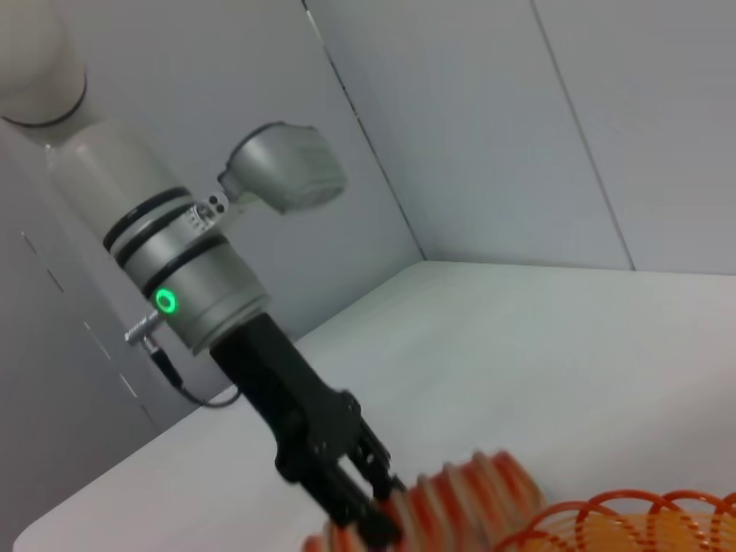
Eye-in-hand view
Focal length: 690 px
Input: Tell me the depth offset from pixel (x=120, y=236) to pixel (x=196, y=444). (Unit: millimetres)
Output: ~391 mm
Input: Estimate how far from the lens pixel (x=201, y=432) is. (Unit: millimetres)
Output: ~803 mm
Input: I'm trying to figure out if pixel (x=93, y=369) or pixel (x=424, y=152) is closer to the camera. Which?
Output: pixel (x=424, y=152)
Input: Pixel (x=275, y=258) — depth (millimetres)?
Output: ~936 mm
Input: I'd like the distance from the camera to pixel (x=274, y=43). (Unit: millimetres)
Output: ~901 mm
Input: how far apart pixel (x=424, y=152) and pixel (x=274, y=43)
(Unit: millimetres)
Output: ~246 mm
